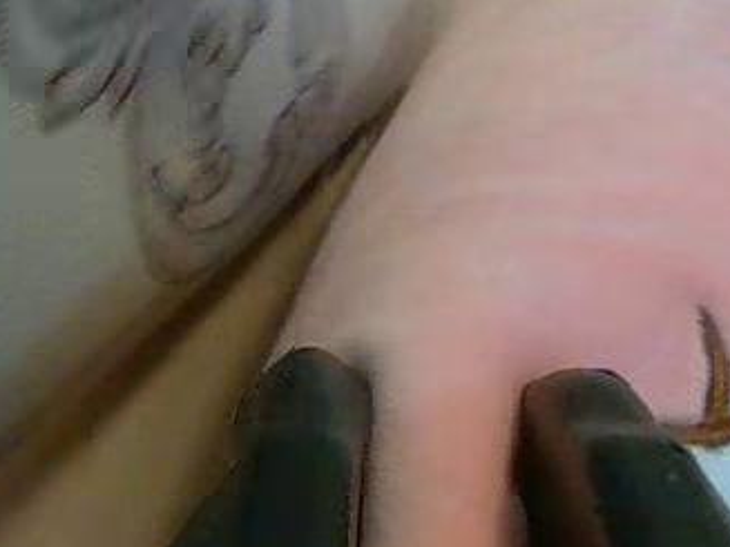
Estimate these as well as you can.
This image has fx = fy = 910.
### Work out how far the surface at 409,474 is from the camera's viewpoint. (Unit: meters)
0.09

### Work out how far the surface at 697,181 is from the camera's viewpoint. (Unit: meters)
0.14

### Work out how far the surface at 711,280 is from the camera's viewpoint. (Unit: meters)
0.12

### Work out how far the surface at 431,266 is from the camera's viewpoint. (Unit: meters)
0.12

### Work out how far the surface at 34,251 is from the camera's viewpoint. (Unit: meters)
0.13

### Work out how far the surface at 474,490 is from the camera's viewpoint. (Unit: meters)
0.09

